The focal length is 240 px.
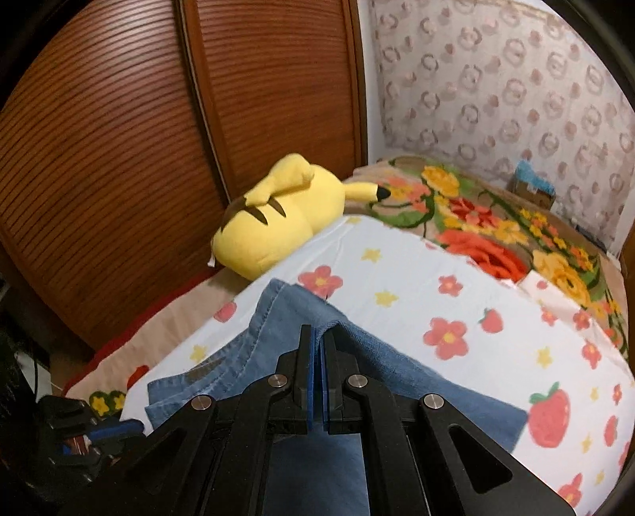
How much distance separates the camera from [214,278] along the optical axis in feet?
2.239

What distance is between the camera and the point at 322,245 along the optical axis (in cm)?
38.3

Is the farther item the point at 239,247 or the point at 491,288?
the point at 239,247

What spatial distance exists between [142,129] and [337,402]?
26.86 inches

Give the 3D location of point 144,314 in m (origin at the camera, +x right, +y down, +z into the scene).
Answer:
(-0.500, 0.129, 0.604)

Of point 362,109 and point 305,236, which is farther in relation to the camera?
point 362,109

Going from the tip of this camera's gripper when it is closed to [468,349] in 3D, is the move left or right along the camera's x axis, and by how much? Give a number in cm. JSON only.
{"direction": "right", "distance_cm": 17.5}

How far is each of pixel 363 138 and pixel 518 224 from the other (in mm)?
802

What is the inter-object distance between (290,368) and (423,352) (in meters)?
0.206

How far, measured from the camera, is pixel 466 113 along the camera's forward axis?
3.942ft

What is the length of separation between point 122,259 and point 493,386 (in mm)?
815

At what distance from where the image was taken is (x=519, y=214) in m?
0.792

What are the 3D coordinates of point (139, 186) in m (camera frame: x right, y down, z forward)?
(-0.448, -0.217, 0.499)

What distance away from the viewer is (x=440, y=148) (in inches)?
60.27

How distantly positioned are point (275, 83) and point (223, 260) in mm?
566

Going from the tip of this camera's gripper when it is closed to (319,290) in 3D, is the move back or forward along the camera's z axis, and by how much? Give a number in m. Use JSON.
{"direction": "forward", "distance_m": 0.191}

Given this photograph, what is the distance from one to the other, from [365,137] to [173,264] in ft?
3.345

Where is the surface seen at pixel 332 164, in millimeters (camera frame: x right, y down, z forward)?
(77, -453, 989)

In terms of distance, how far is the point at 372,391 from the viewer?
0.074m

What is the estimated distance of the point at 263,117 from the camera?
2.120 feet

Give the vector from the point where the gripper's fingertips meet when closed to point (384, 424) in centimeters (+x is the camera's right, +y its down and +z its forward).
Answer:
(1.9, 0.7, -7.1)

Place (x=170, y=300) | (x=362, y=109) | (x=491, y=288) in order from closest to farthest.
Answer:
(x=491, y=288), (x=170, y=300), (x=362, y=109)

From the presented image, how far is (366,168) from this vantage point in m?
1.078

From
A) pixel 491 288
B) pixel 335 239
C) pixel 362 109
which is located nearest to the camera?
pixel 491 288

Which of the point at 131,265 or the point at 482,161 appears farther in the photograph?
the point at 482,161

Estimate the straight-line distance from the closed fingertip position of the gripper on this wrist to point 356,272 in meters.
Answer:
0.218

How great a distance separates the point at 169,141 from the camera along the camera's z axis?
0.503 metres
